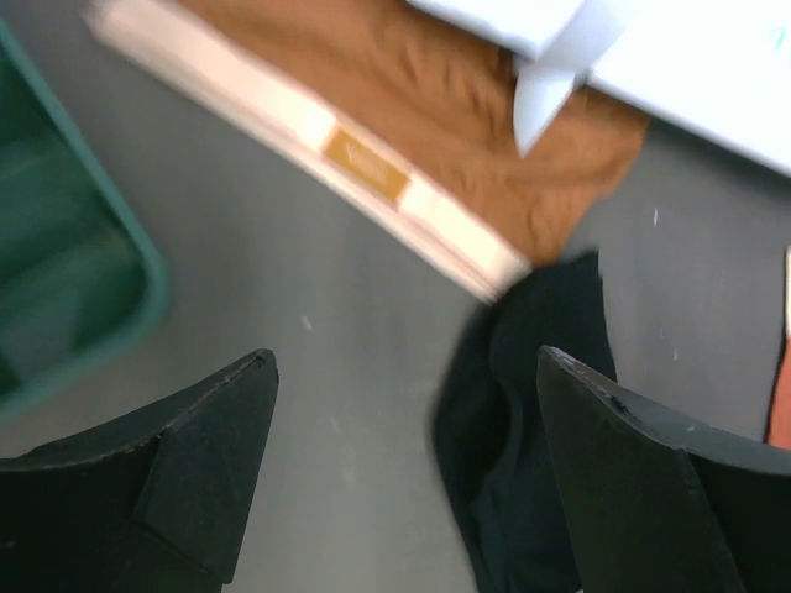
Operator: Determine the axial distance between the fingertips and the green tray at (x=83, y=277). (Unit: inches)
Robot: 3.5
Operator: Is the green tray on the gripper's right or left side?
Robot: left
